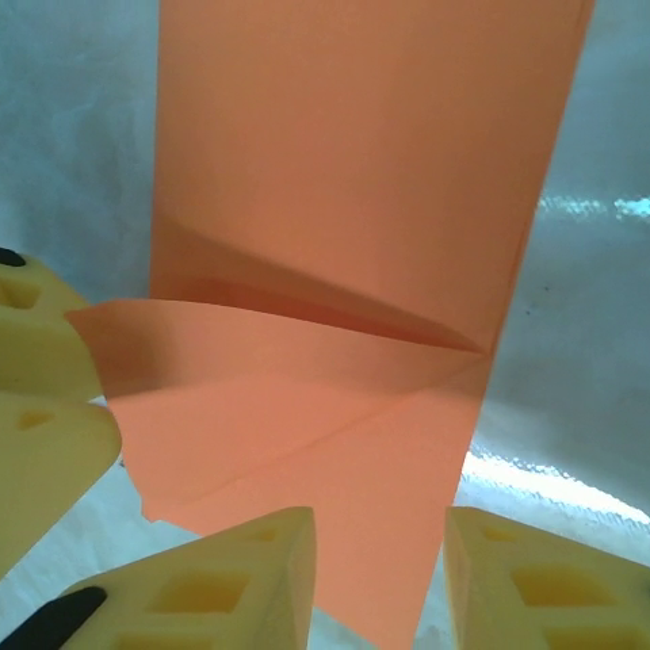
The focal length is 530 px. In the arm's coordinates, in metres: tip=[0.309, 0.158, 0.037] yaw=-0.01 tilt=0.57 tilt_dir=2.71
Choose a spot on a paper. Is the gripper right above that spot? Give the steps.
Paper: at (366, 163)
Going straight down, the gripper lands at: (444, 466)
Error right in the picture ≈ -0.018 m
Error up in the picture ≈ 0.064 m
Picture right, in the arm's axes = (cos(yaw), sin(yaw)) = (cos(-0.01), sin(-0.01)) = (1.000, -0.010)
Picture up, in the arm's axes = (-sin(yaw), cos(yaw)) = (0.010, 1.000)
Move = error right * picture right + error up * picture up = -0.018 * (1.000, -0.010) + 0.064 * (0.010, 1.000) = (-0.017, 0.064) m
Goal = tip + move = (0.309, 0.158) + (-0.017, 0.064) = (0.292, 0.222) m
Length of the move = sqrt((-0.017)^2 + 0.064^2) = 0.066 m
Lined up (within 0.02 m)? 0.066 >= 0.02, so no
